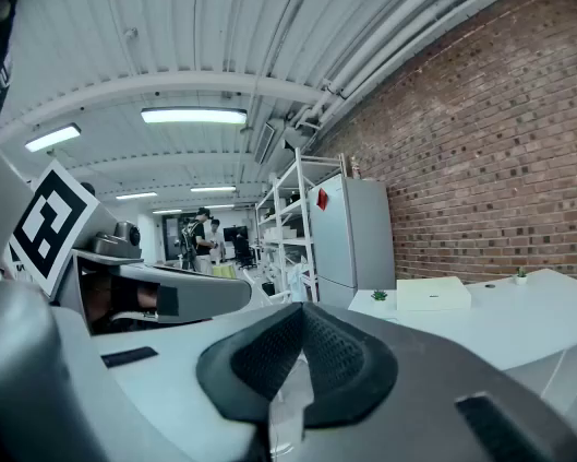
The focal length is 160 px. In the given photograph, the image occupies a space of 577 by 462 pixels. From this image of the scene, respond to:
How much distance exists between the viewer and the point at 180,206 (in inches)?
165.93

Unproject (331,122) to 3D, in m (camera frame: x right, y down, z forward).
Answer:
(0.564, -1.481, 1.943)

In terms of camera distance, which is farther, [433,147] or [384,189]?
[384,189]

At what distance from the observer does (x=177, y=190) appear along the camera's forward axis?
4152 millimetres

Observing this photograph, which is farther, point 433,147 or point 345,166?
point 345,166

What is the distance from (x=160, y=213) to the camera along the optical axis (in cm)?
418.4

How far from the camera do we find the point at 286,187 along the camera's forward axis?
241.1 centimetres

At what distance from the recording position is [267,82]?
4.701ft

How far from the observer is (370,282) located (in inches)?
47.26

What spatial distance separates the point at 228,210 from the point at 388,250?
4.220 m

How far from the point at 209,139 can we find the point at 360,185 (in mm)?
2826

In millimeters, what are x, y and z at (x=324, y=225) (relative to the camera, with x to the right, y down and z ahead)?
(308, -46, 1386)

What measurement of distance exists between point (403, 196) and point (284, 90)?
170.2cm

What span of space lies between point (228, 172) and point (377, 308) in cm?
436.5

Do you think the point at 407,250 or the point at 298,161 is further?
the point at 298,161

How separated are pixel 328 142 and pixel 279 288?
2.462 m

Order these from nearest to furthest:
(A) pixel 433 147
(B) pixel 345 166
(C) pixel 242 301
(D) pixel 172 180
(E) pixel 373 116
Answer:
(C) pixel 242 301 < (A) pixel 433 147 < (E) pixel 373 116 < (B) pixel 345 166 < (D) pixel 172 180

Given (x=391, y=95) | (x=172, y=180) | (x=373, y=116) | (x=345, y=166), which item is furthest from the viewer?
(x=172, y=180)

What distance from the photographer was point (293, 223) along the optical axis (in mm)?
2729

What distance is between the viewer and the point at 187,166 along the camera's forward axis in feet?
11.145

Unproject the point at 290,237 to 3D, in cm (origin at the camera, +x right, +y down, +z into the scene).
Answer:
(3.3, 10.4, 258.9)

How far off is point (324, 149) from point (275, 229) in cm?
150.5

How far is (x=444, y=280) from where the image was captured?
60.4 cm
